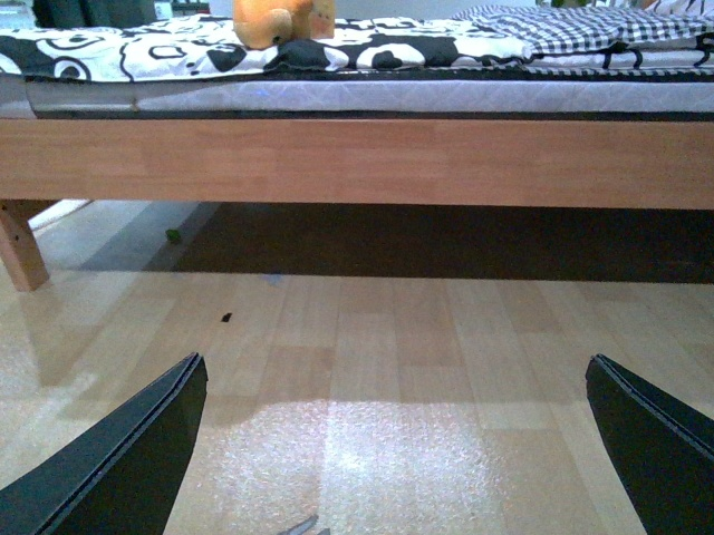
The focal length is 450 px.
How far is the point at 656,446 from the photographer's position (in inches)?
3.14

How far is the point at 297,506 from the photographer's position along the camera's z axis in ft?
2.013

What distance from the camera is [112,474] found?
6.8 cm

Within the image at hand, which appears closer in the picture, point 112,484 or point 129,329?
point 112,484

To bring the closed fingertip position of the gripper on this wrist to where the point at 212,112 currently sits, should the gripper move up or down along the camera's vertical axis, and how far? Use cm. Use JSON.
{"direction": "up", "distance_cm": 33.5}

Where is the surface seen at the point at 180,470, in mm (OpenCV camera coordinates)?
(-36, 40, 89)

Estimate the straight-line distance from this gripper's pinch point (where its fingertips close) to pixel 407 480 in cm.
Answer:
62.5

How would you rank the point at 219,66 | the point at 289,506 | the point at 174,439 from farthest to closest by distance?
the point at 219,66, the point at 289,506, the point at 174,439

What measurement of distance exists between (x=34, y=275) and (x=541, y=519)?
121.9cm

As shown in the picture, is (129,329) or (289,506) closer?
(289,506)

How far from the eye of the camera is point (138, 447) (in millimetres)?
74

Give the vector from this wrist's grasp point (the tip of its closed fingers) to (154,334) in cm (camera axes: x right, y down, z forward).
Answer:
(-44.7, 11.3, 85.7)

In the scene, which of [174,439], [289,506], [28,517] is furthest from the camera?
[289,506]

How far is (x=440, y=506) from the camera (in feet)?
2.014

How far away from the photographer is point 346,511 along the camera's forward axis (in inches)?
24.01

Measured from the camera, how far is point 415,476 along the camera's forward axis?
65.8cm

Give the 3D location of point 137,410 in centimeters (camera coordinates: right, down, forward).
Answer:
(-3.9, 2.5, 7.9)

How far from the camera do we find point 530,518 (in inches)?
23.28

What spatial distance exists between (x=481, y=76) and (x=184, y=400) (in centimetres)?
88.7

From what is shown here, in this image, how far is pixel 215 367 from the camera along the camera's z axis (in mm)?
870

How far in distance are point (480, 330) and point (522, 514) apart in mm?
418

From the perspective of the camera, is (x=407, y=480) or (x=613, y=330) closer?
(x=407, y=480)

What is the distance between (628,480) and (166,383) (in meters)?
0.095

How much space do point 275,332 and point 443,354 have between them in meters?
0.361

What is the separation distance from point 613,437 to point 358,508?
0.602 meters

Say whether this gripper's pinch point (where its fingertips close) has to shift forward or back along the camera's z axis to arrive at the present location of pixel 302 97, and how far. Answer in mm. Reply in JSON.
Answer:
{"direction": "forward", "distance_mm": 737}

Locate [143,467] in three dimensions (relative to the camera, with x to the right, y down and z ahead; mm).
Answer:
(-37, 34, 76)
